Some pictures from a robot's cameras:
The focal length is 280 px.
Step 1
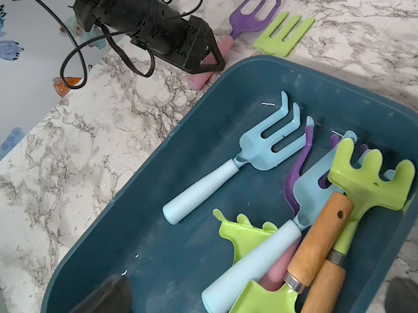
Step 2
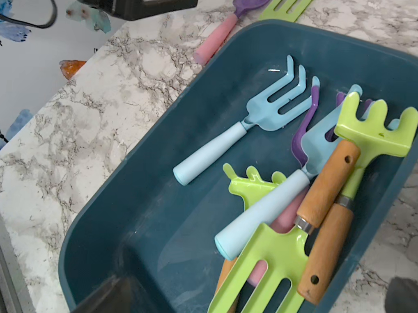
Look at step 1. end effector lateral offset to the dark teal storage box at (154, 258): 11.6 centimetres left
